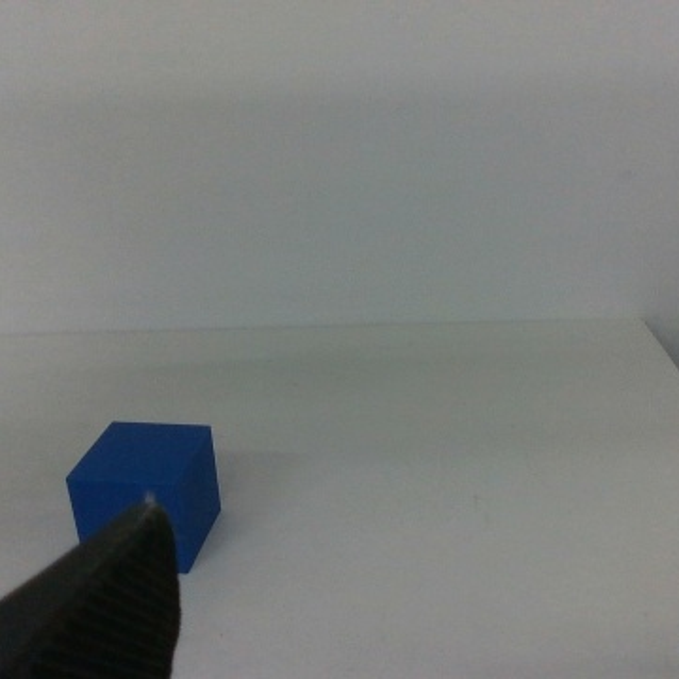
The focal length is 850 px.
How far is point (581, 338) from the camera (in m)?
0.64
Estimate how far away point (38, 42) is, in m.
0.57
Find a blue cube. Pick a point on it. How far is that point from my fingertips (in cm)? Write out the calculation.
Where the fingertips would meet: at (438, 565), depth ≈ 11.9 cm
Blue cube: at (148, 485), depth ≈ 37.9 cm
Forward = object depth - fingertip depth = 37.9 - 11.9 = 26.0 cm
Right of the fingertips ≈ -11.4 cm
Down from the fingertips ≈ 3.4 cm
Straight-line distance = sqrt(forward^2 + right^2 + down^2) = sqrt(26.0^2 + (-11.4)^2 + 3.4^2) = 28.6 cm
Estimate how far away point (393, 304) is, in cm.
66.2
